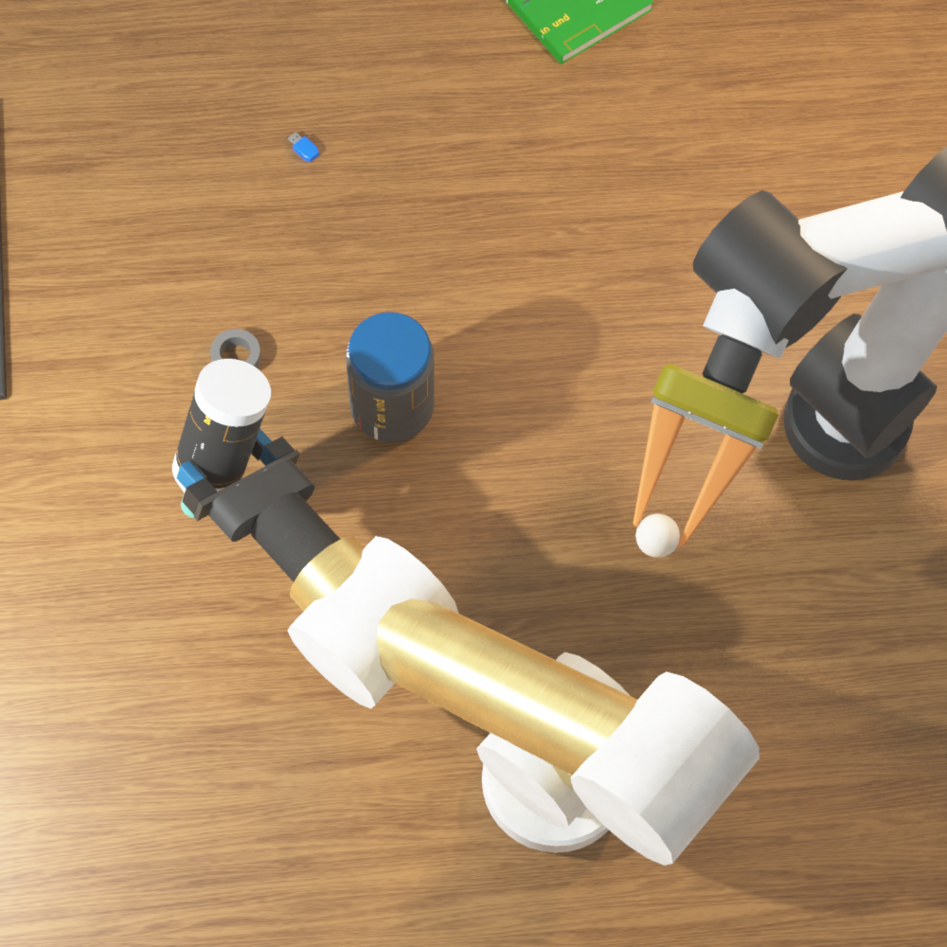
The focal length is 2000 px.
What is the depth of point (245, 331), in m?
2.067
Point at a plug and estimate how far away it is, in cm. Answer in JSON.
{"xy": [304, 147], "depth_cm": 216.9}
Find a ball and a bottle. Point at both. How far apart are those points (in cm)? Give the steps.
Ball: at (657, 535), depth ≈ 179.6 cm
Bottle: at (223, 421), depth ≈ 179.2 cm
Offset in the image plane ≈ 40.4 cm
Depth offset = 179.6 − 179.2 = 0.4 cm
Total distance = √(offset in the image plane² + depth offset²) = √(40.4² + 0.4²) = 40.4 cm
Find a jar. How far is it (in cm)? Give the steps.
Location: (390, 376)
Opposite edges: (348, 376), (434, 376)
Apparent size = 434 − 348 = 86 px
Actual size ≈ 8.4 cm
Distance = focal length × actual size / apparent size = 2000 × 8.4 / 86 = 195.3 cm
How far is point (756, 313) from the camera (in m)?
1.762
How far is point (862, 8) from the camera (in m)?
2.269
